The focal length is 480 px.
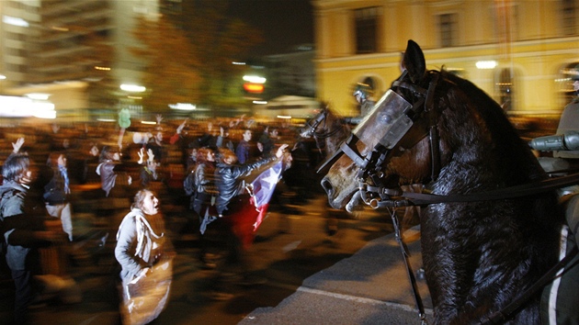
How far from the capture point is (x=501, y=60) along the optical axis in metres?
20.8

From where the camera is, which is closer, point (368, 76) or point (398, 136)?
point (398, 136)

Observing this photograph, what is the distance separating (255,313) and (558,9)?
2664 cm

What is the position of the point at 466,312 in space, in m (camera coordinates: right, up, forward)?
(0.83, -0.70, 2.25)

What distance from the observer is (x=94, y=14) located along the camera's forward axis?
26359 millimetres

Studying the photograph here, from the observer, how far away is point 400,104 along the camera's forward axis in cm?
232

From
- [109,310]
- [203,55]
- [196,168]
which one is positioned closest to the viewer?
[109,310]

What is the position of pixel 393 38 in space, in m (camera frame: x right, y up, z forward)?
(6.28, 7.50, 29.02)

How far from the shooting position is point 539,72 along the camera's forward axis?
26375 mm

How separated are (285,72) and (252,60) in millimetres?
6272

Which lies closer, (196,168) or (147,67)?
(196,168)

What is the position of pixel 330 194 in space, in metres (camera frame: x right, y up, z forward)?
(0.21, -0.16, 2.42)

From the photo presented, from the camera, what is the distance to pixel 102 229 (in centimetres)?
747

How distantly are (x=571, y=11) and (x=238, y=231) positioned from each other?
84.6 ft

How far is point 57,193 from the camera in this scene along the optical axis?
8.30m

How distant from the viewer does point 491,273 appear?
225 centimetres

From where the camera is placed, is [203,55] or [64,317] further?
[203,55]

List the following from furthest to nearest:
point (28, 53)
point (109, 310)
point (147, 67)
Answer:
point (28, 53)
point (147, 67)
point (109, 310)

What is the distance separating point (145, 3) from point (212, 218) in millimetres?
22631

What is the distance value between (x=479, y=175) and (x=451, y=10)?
1126 inches

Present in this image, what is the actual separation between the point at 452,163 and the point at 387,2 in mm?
28650

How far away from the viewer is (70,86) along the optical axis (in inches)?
1277

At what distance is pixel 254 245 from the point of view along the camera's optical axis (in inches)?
359
